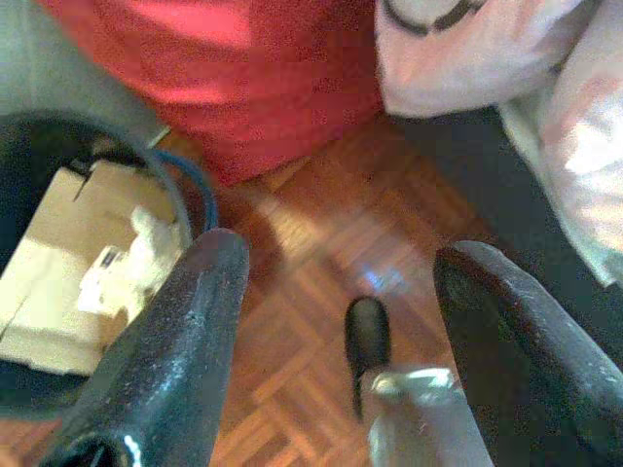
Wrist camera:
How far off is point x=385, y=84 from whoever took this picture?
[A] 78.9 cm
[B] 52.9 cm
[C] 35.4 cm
[C]

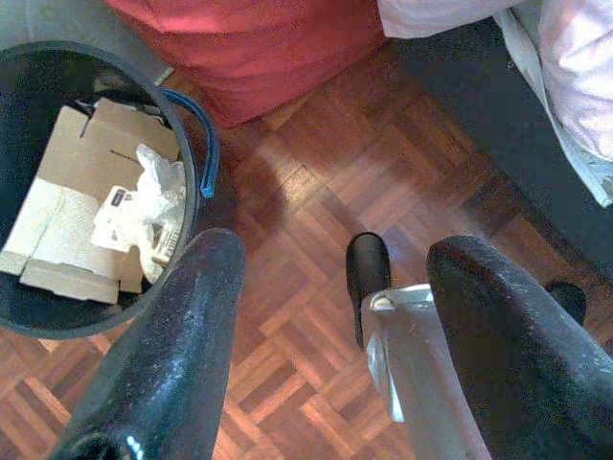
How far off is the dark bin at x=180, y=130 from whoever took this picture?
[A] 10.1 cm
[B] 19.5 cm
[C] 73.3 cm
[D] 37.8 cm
[D]

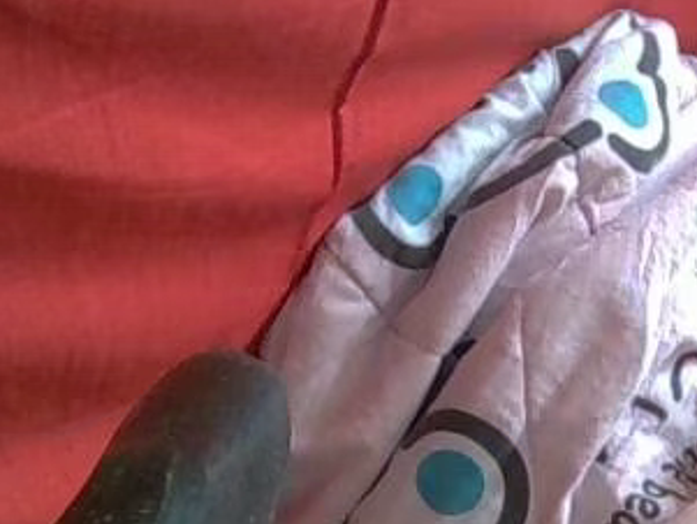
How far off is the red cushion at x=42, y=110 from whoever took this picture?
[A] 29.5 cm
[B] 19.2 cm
[B]

